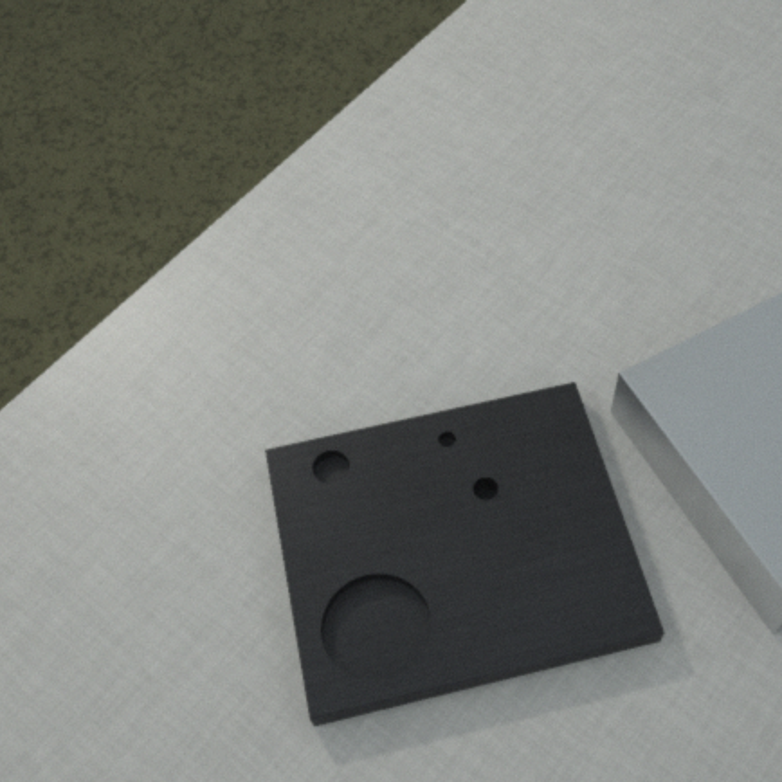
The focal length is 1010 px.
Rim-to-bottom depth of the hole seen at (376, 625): 0.2 in
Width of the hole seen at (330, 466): 0.5 in
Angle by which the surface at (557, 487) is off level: 0°
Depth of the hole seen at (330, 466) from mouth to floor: 0.2 in
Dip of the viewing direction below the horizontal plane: 58°
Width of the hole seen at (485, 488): 0.4 in
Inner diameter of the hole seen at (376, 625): 1.5 in
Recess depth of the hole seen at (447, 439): 0.2 in
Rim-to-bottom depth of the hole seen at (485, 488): 0.3 in
